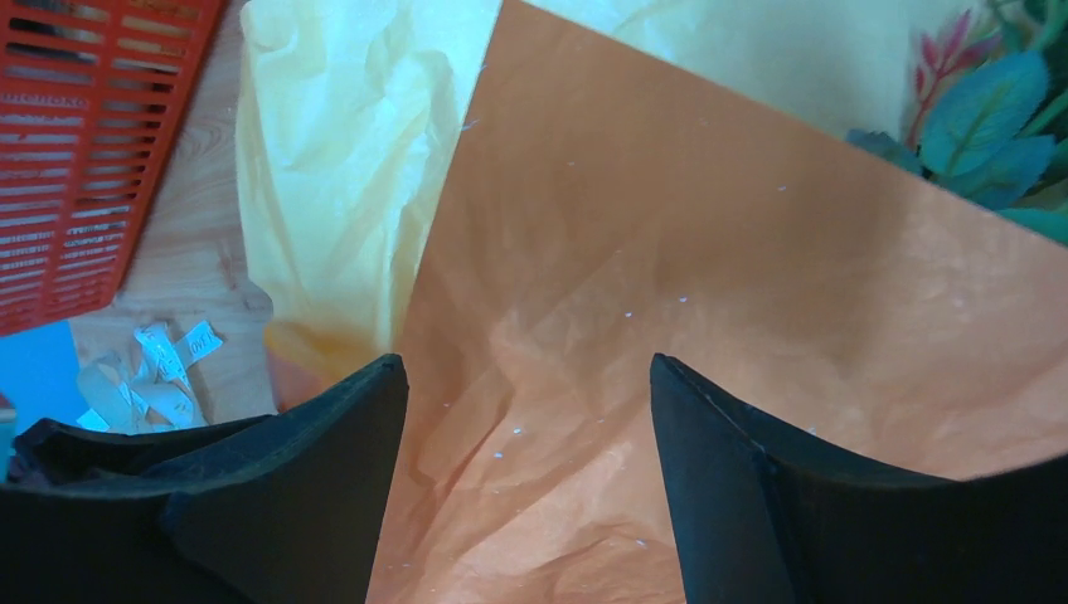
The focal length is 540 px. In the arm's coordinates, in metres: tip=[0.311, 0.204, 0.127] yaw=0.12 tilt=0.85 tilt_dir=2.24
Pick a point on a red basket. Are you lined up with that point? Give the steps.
Red basket: pixel (101, 57)
Where the gripper would land if lowered vertically: (644, 300)
Error right in the image ≈ -0.309 m
Error up in the image ≈ 0.132 m
Image right, in the arm's axes = (cos(yaw), sin(yaw)) = (cos(0.12), sin(0.12)) = (0.993, 0.120)
Image up, in the arm's axes = (-sin(yaw), cos(yaw)) = (-0.120, 0.993)
Move = error right * image right + error up * image up = -0.309 * (0.993, 0.120) + 0.132 * (-0.120, 0.993) = (-0.323, 0.094) m
Target = tip + move = (0.311, 0.204) + (-0.323, 0.094) = (-0.012, 0.298) m
Length of the move = sqrt((-0.323)^2 + 0.094^2) = 0.336 m
Lined up (within 0.02 m)? 0.336 >= 0.02, so no
